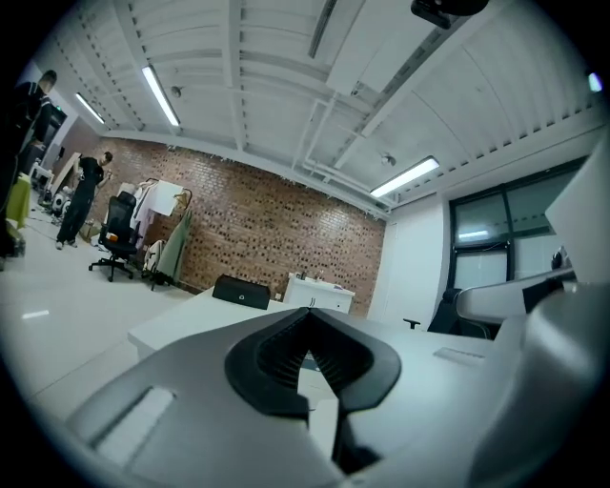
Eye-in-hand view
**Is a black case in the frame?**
Yep.

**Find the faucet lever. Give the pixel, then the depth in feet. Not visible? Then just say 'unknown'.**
unknown

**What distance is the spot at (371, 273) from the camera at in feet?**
9.0

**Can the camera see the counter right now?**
Yep.

